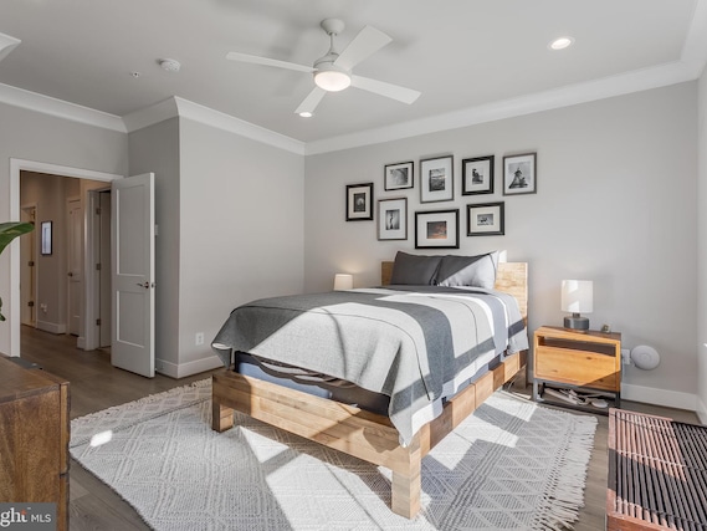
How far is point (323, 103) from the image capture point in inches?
152

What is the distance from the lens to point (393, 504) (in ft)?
5.95

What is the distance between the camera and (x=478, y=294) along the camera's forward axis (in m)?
3.14

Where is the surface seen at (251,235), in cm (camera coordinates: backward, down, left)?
(-458, -34, 115)

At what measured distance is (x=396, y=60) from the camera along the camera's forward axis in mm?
2976

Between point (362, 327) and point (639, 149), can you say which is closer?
point (362, 327)

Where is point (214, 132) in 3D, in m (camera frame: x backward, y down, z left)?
(-4.16, -1.37, 1.43)

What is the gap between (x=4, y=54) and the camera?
9.62ft

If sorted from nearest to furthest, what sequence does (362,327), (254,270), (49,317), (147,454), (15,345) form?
(362,327)
(147,454)
(15,345)
(254,270)
(49,317)

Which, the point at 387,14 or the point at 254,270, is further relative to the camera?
the point at 254,270

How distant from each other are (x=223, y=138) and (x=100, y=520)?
3.48m

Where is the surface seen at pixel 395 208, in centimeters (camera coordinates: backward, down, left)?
(-448, -64, -48)

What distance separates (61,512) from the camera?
1.18 metres

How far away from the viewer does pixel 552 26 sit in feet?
8.23

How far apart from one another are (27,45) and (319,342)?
2.95m

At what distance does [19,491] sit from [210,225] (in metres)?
3.24

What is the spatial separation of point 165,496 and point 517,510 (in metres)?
1.67

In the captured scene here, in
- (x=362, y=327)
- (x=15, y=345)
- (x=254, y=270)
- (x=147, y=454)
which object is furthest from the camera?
(x=254, y=270)

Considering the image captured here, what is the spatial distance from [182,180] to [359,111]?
1866 millimetres

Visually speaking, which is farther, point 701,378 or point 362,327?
point 701,378

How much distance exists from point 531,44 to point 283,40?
1.70 metres

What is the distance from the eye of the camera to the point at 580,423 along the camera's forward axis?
271 cm

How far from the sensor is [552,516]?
1.76m
